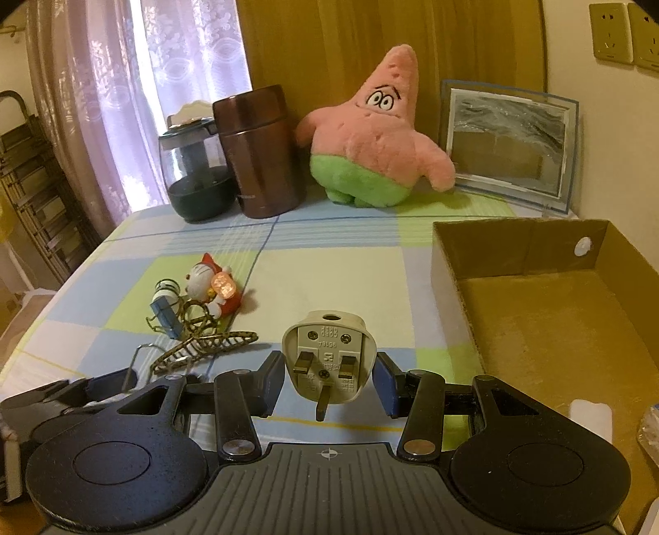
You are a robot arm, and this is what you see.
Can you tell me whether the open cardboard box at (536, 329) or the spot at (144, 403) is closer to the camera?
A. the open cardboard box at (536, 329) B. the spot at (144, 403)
B
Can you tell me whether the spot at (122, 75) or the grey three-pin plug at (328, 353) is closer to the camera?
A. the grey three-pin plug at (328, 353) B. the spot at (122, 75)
A
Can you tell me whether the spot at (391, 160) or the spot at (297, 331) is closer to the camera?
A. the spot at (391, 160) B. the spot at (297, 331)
B
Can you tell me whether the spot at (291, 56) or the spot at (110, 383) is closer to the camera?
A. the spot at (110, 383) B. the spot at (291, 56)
A
